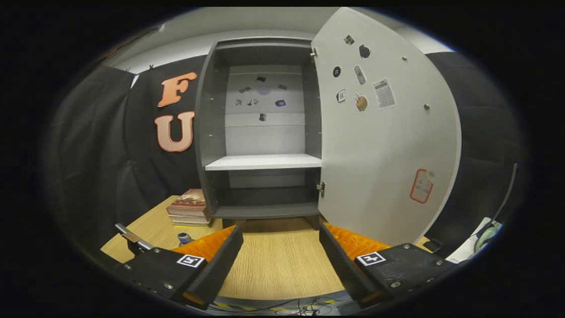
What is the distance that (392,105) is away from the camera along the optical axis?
180 mm

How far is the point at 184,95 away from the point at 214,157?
0.62 meters

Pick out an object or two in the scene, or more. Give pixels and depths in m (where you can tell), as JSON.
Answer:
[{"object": "bottle", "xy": [184, 239]}, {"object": "cabinet door", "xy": [384, 141], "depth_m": 0.214}, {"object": "open cabinet", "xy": [263, 131], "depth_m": 0.751}]

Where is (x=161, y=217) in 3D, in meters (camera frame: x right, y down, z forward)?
(-0.628, 0.334, 0.599)

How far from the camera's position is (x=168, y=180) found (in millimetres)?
893

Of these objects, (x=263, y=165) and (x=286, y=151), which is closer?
(x=263, y=165)

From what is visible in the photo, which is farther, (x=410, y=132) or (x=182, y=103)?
(x=182, y=103)

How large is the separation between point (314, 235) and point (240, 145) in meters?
0.56

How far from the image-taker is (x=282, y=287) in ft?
0.97

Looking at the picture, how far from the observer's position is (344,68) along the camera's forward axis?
0.29m

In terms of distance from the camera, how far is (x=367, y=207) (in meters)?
0.27

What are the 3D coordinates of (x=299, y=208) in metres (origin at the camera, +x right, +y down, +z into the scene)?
(0.069, 0.225, 0.619)

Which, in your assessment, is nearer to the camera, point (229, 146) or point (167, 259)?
point (167, 259)

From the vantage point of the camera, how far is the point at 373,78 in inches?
8.13

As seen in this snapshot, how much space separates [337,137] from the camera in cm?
38.4

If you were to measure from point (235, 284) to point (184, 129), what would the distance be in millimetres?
939

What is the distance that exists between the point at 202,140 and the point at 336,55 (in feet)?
1.55

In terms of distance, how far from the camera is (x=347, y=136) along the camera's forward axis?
1.092 feet
